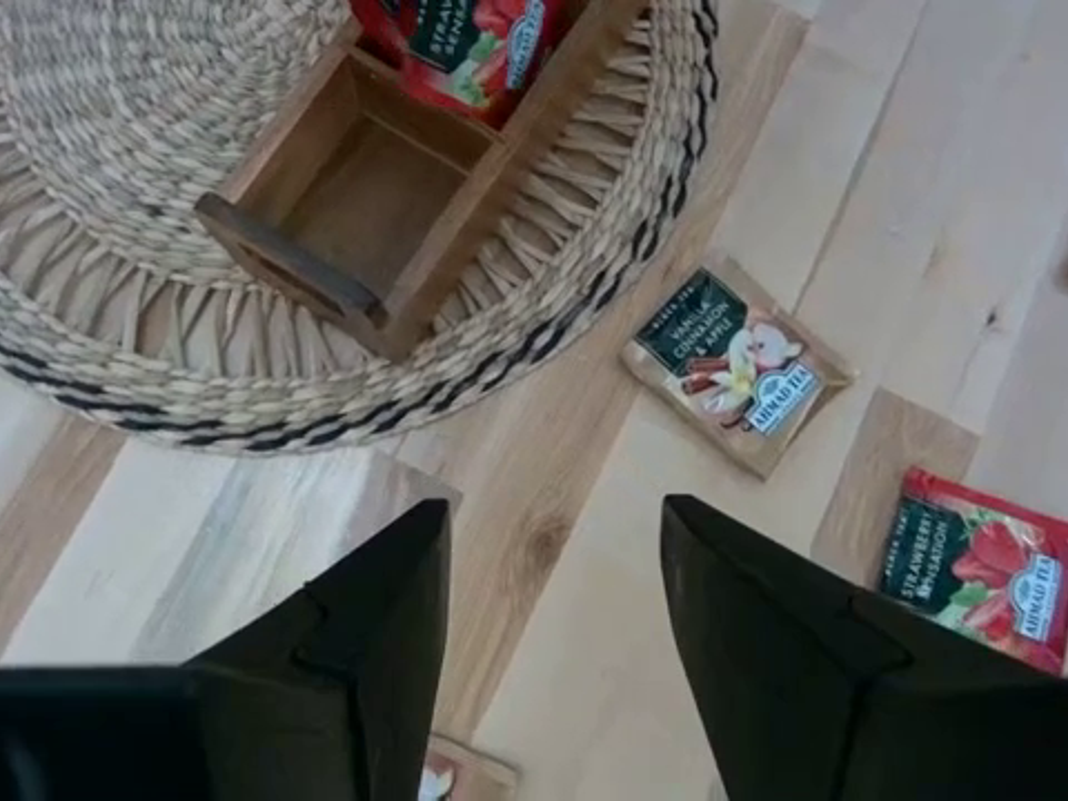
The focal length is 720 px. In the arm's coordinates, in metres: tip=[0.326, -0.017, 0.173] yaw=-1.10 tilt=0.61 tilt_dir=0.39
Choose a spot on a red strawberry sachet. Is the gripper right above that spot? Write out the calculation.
Red strawberry sachet: pixel (986, 557)
Going straight down, the gripper lands at: (496, 571)
Gap right in the image ≈ 0.192 m
Gap up in the image ≈ 0.005 m
Image right, in the arm's axes = (cos(yaw), sin(yaw)) = (cos(-1.10), sin(-1.10)) = (0.454, -0.891)
Image up, in the arm's axes = (-sin(yaw), cos(yaw)) = (0.891, 0.454)
Move = gap right · image right + gap up · image up = 0.192 · (0.454, -0.891) + 0.005 · (0.891, 0.454) = (0.092, -0.169) m
Target = tip + move = (0.326, -0.017) + (0.092, -0.169) = (0.418, -0.186) m
Distance to move = √(0.092² + (-0.169)²) = 0.192 m
Lined up (within 0.02 m)? 0.192 ≥ 0.02, so no
